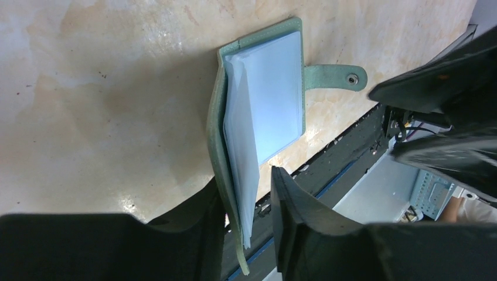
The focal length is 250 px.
The grey-green folding card holder located at (337, 76) lies ahead of the gripper tips, along the gripper axis, by 92mm.
To reach the grey-green folding card holder located at (337, 76), the hand has to go right.
